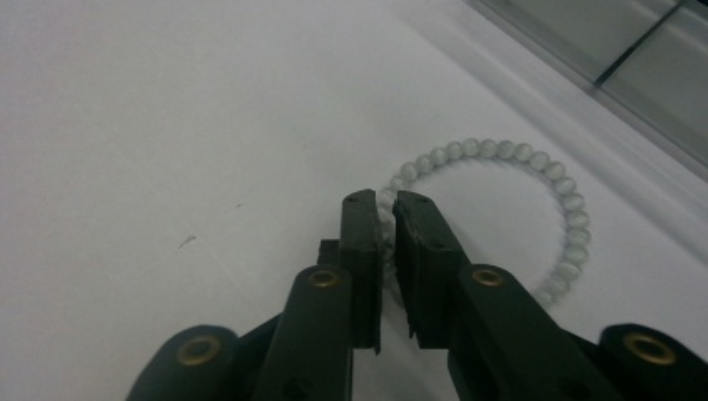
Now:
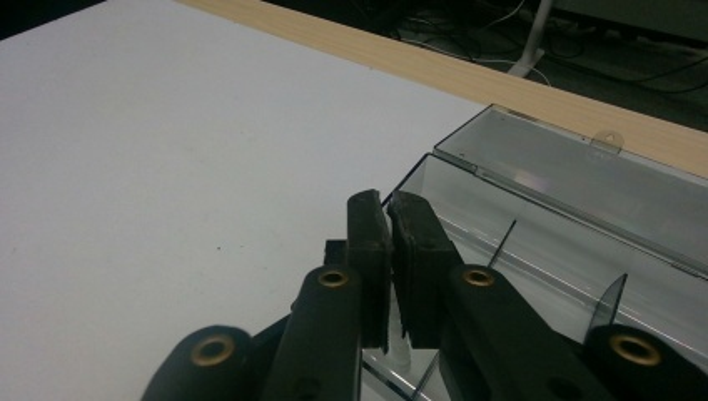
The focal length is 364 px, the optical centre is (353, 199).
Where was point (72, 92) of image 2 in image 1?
out of view
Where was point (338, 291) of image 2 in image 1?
on the gripper
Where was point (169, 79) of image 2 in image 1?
out of view
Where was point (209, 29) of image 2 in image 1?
out of view
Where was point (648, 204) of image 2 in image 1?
out of view
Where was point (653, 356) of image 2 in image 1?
on the gripper
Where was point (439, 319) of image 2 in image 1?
on the gripper
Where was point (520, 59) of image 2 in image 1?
out of view
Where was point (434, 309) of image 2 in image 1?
on the gripper
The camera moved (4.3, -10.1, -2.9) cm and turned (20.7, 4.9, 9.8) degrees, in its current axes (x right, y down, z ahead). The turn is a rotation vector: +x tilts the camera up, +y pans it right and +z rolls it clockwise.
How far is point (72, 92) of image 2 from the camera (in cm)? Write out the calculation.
In image 1: out of view, so can't triangulate
Depth by eye ≈ 36.1 cm
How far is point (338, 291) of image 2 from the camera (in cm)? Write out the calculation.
In image 1: it moves with the camera, so can't triangulate
Depth by eye ≈ 6.8 cm
